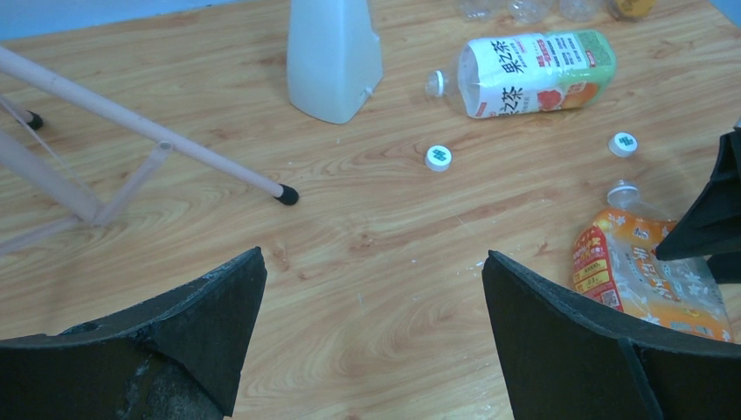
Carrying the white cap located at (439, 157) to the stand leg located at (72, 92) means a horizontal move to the left in the frame.
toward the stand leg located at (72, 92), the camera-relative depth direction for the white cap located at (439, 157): closer
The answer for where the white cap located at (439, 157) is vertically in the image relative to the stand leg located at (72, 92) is down.
